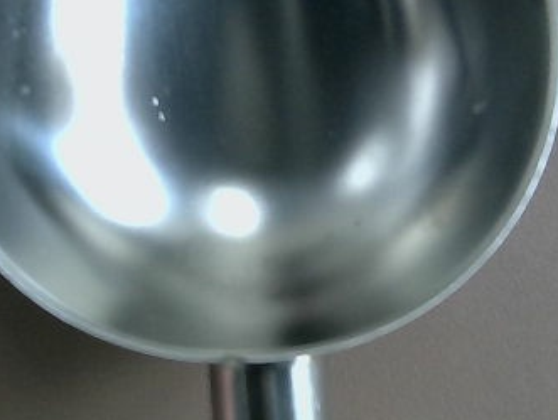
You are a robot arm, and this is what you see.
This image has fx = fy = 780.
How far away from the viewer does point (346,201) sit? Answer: That's 14.1 centimeters.
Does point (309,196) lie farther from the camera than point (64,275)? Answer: Yes.
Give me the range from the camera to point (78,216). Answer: Close to 13.2 centimeters.
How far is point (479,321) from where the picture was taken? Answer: 16.3 centimeters, roughly.
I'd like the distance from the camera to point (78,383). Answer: About 15.9 centimeters from the camera.
